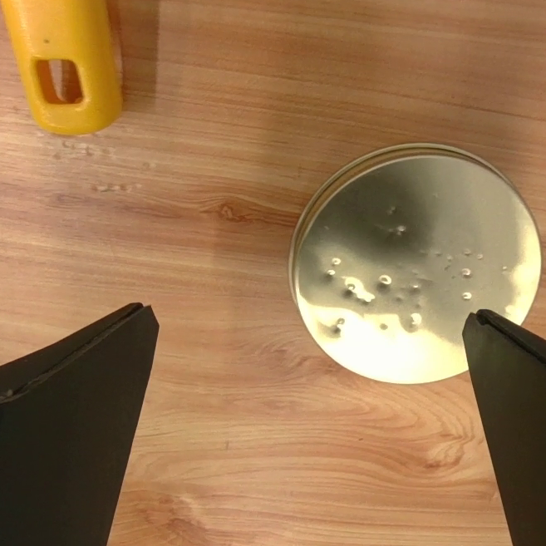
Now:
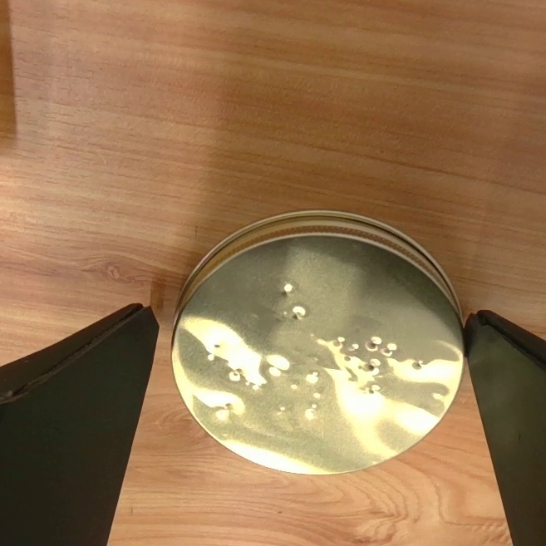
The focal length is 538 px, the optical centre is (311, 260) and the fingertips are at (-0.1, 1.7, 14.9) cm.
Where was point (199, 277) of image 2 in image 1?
[318, 204]
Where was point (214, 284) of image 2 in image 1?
[333, 208]
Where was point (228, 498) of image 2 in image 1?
[314, 427]
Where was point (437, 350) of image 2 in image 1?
[519, 256]
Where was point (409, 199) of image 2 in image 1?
[476, 137]
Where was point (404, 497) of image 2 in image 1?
[470, 418]
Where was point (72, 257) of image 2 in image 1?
[193, 200]
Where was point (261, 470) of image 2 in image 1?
[346, 396]
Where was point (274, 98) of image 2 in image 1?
[368, 55]
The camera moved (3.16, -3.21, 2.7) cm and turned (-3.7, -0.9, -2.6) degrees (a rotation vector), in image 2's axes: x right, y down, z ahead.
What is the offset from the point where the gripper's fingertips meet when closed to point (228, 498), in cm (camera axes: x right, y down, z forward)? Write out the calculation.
Same point in image 1: (314, 427)
Lens distortion: small
With the camera's turn undone = (314, 427) rotated by (3.7, 0.9, 2.6) degrees = (316, 390)
Parallax in y = 390 - 498 = -108 px
Pixels from centre = 390 - 260 = 130 px
Depth = (focal length × move down - pixels from centre × move ahead) / parallax = (538 × (-3.21) - 130 × 2.7) / (-108) = (-1726.98 - 351) / (-108) = -2077.98 / (-108) = 19.2 cm
Right of the camera = (x - centre x) × depth / focal length = (228 - 311) × 19.2 / 538 = -3.0 cm
Down from the camera = (y - centre y) × depth / focal length = (498 - 260) × 19.2 / 538 = 8.5 cm
Offset = (right, down, depth) - fingertips = (-3.0, 8.5, 19.2) - (-0.1, 1.7, 14.9) = (-2.9, 6.8, 4.3) cm
If I closed now, would that point be between the fingertips? no
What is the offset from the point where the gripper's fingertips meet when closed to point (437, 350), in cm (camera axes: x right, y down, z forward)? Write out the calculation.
Same point in image 1: (519, 256)
Lens distortion: small
With the camera's turn undone = (519, 256) rotated by (3.7, 0.9, 2.6) degrees = (530, 231)
Parallax in y = 231 - 350 = -119 px
Pixels from centre = 231 - 260 = -29 px
Depth = (focal length × move down - pixels from centre × move ahead) / parallax = (538 × (-3.21) - (-29) × 2.7) / (-119) = (-1726.98 - (-78.3)) / (-119) = -1648.68 / (-119) = 13.9 cm
Right of the camera = (x - centre x) × depth / focal length = (437 - 311) × 13.9 / 538 = 3.3 cm
Down from the camera = (y - centre y) × depth / focal length = (350 - 260) × 13.9 / 538 = 2.3 cm
Offset = (right, down, depth) - fingertips = (3.3, 2.3, 13.9) - (-0.1, 1.7, 14.9) = (3.4, 0.6, -1.0) cm
If I closed now, would that point be between the fingertips? maybe
